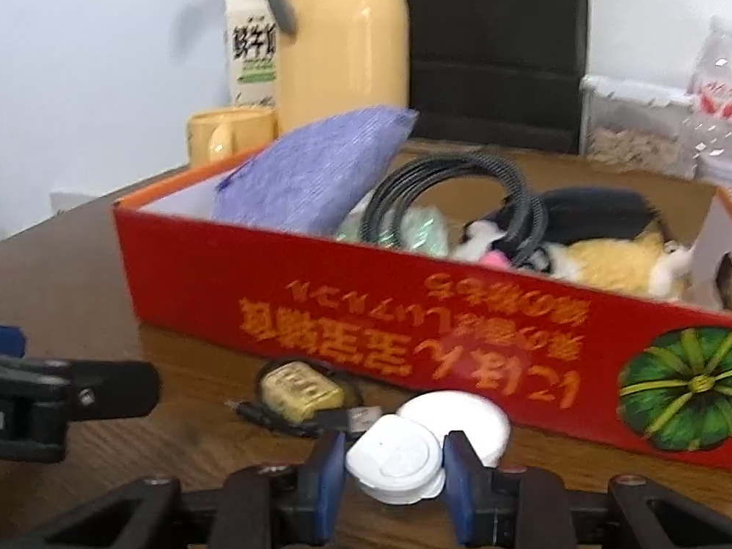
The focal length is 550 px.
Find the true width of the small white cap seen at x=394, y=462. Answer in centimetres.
2.6 cm
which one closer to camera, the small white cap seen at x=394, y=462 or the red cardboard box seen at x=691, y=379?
the small white cap
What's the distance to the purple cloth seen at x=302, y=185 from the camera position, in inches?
10.1 in
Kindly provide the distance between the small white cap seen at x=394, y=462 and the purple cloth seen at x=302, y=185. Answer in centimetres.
16.0 cm
